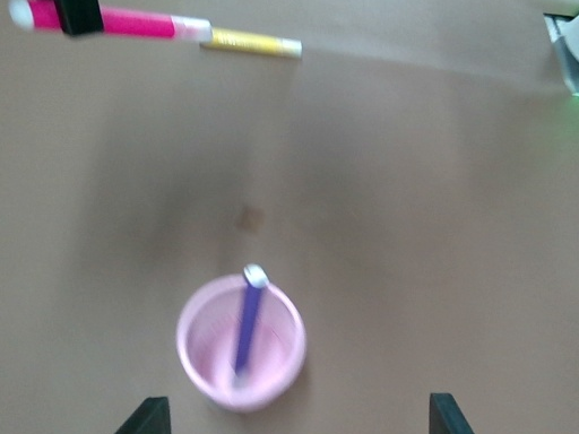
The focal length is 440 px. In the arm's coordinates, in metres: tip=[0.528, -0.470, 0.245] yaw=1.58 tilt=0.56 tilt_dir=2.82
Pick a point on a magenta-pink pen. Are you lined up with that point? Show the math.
Magenta-pink pen: at (33, 12)
Going straight down, the gripper lands at: (264, 426)
Error right in the image ~ -0.184 m
Error up in the image ~ 0.262 m
Image right, in the arm's axes = (cos(yaw), sin(yaw)) = (cos(1.58), sin(1.58)) = (-0.009, 1.000)
Image up, in the arm's axes = (-sin(yaw), cos(yaw)) = (-1.000, -0.009)
Move = error right * image right + error up * image up = -0.184 * (-0.009, 1.000) + 0.262 * (-1.000, -0.009) = (-0.260, -0.186) m
New position = tip + move = (0.528, -0.470) + (-0.260, -0.186) = (0.268, -0.656) m
Length of the move = sqrt((-0.260)**2 + (-0.186)**2) = 0.320 m
Lined up (within 0.02 m)? 0.320 >= 0.02, so no
